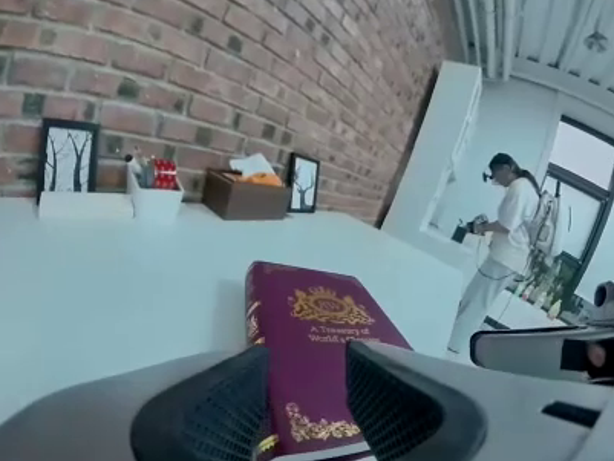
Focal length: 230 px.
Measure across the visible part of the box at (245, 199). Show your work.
True size: about 20.8 cm
Edge pixels: (204, 189), (284, 209)
Apparent size = sqrt((284 - 204)^2 + (209 - 189)^2) = 82 px
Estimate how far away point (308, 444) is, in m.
0.106
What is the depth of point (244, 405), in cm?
8.2
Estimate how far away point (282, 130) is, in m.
0.660
